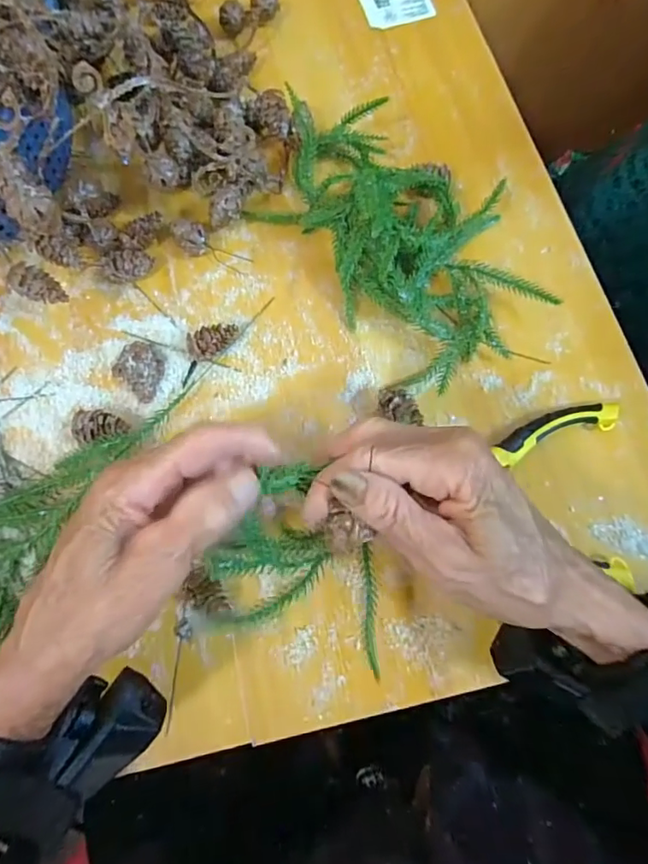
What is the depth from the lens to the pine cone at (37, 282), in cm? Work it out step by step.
Opposite edges: (7, 272), (68, 299)
Physical size across the line of sight ~ 4.3 cm
Apparent size = sqrt((68 - 7)**2 + (299 - 272)**2) = 67 px
Focal length ~ 510 px
Distance = focal length * physical size / apparent size = 510 * 4.3 / 67 = 32.7 cm
